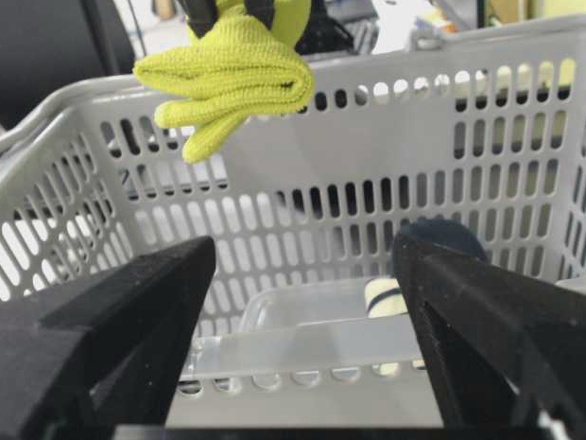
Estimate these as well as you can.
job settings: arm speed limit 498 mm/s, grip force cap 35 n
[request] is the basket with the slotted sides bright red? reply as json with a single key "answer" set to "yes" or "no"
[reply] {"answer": "no"}
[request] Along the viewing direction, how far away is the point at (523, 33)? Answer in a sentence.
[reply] It's 433mm away.
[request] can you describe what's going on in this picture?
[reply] a gripper with two dark fingers is reaching towards a light grey plastic basket with slotted sides. a bright yellow knitted item, maybe a glove, hangs over the far rim, and a dark rounded thing with a yellowish part sits inside the basket.
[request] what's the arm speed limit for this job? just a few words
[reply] 498 mm/s
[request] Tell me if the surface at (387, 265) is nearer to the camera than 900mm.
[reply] yes
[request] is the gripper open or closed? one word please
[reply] open
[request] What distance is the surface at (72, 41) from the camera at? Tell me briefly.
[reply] 968mm from the camera.
